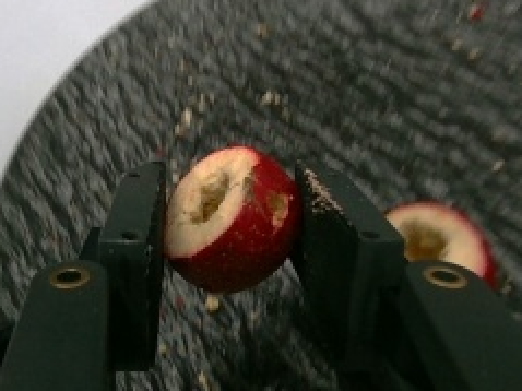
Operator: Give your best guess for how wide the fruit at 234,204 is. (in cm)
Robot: Roughly 2.8 centimetres.
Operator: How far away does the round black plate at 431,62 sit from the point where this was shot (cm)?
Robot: The round black plate at 431,62 sits about 15.2 centimetres away.
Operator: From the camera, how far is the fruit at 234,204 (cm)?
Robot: The fruit at 234,204 sits about 8.8 centimetres away.
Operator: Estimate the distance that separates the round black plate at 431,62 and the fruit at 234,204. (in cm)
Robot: Close to 10.2 centimetres.
